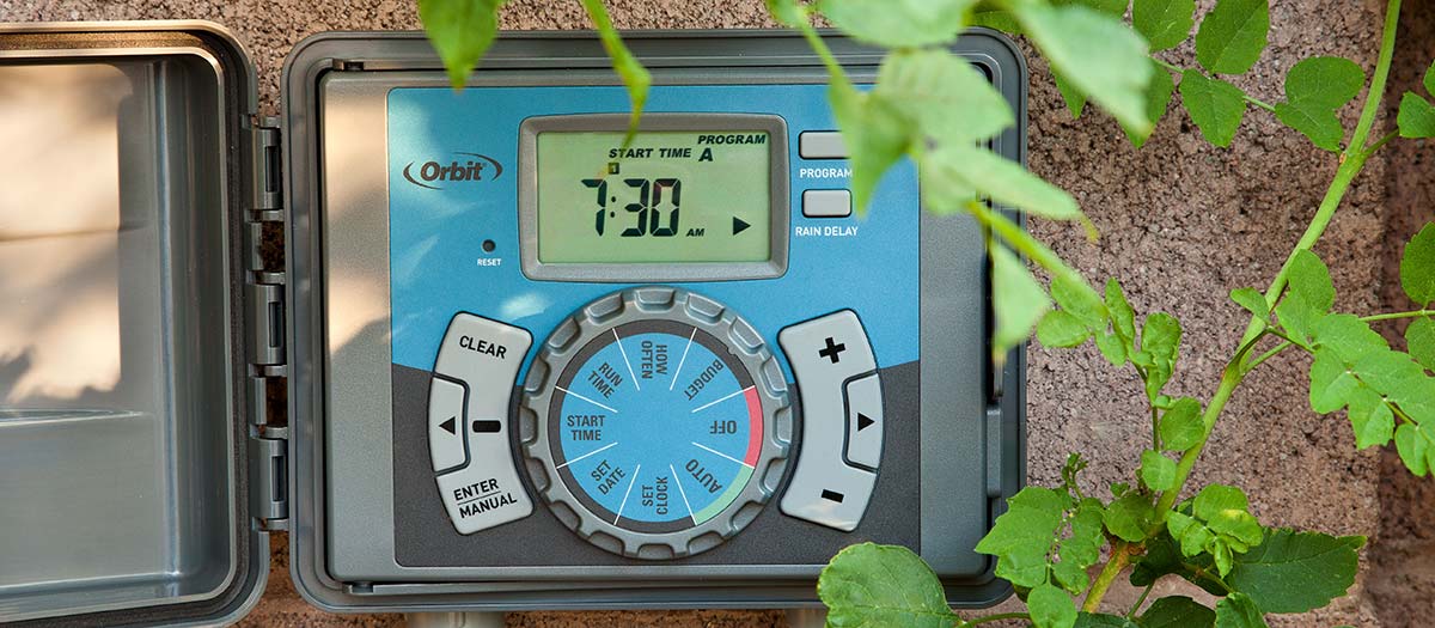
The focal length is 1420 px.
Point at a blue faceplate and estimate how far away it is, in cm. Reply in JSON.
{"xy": [531, 304], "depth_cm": 45.4}
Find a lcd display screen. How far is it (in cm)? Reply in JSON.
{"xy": [654, 196], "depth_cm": 45.0}
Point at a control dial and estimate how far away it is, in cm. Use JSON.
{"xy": [654, 421], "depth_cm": 45.0}
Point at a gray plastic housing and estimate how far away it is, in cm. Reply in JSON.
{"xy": [547, 535], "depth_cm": 45.8}
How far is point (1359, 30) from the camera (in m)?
0.49
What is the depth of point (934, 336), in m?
0.46
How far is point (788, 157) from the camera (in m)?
0.45
